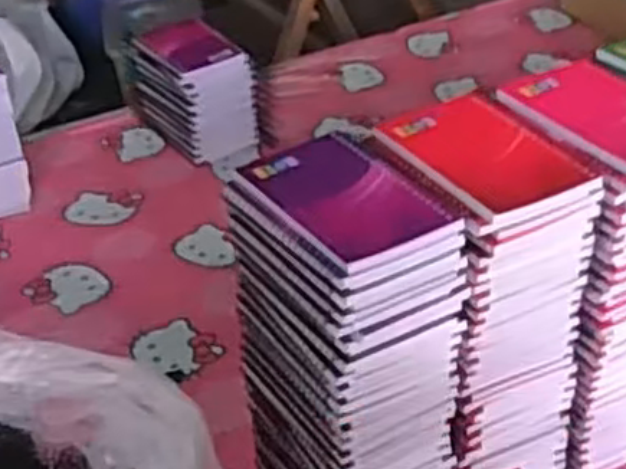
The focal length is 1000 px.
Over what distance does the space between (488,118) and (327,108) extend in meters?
0.685

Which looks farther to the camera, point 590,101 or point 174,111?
point 174,111

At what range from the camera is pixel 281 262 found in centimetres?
61.0

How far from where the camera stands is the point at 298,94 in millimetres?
1385

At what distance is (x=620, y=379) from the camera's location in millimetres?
745

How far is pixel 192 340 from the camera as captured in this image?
3.170 ft

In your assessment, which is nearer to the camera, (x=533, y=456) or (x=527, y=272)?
(x=527, y=272)

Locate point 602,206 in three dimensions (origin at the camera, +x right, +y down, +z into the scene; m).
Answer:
(0.180, -0.017, 0.629)

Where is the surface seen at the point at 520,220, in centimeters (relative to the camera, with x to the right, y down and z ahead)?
(12.2, -0.8, 59.6)

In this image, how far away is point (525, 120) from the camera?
0.672 metres

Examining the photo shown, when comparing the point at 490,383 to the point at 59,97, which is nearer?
the point at 490,383

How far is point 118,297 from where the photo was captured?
40.95 inches

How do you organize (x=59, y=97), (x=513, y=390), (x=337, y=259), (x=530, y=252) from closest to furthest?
(x=337, y=259)
(x=530, y=252)
(x=513, y=390)
(x=59, y=97)

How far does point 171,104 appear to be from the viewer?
1.245 m

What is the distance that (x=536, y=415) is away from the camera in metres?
0.722

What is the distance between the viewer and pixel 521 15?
1577mm

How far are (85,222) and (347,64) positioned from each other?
49.6 cm

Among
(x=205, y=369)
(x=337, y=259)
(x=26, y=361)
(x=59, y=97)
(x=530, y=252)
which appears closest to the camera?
(x=337, y=259)

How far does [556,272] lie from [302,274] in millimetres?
175

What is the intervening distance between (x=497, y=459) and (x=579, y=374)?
8.5 centimetres

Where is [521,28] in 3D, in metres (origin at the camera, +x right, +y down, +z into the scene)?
(0.318, -0.315, 1.546)

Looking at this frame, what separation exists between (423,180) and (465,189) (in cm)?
2.6

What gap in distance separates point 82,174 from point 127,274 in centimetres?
23.3
